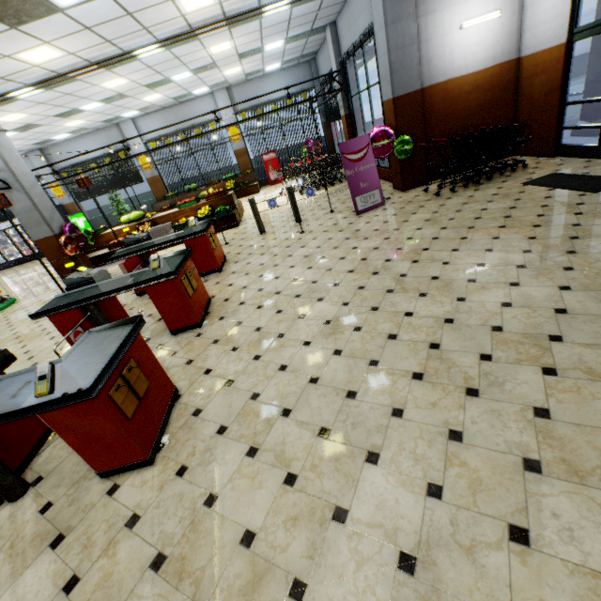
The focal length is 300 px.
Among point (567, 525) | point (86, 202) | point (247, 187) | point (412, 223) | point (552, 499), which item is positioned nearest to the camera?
point (567, 525)

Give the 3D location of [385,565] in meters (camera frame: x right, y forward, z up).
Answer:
(0.47, 1.67, -1.47)

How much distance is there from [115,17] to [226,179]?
410 inches

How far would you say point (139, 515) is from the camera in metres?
2.32

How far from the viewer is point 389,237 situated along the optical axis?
5738 mm

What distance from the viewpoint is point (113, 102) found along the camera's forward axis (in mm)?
11617

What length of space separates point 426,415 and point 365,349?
97cm

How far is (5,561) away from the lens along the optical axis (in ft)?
7.52

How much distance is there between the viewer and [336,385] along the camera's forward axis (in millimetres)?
2898

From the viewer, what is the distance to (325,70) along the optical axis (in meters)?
13.6

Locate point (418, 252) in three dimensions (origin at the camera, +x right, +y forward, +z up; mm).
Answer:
(1906, 4859, 782)

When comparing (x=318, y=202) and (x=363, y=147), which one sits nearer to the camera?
(x=363, y=147)

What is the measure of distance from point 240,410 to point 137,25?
331 inches

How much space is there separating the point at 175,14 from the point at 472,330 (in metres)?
8.63

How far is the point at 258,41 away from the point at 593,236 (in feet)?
36.4

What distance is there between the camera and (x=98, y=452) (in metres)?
2.51

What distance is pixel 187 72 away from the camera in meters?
10.8

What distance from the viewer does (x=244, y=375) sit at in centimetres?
341

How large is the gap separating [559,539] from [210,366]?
3299mm

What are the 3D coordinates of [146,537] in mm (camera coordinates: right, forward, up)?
(-1101, 2154, -1700)

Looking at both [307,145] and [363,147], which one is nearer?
[363,147]

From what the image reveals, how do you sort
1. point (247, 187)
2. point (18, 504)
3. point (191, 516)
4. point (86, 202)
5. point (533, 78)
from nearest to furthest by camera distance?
point (191, 516), point (18, 504), point (533, 78), point (247, 187), point (86, 202)

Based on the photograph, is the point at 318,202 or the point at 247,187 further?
the point at 247,187
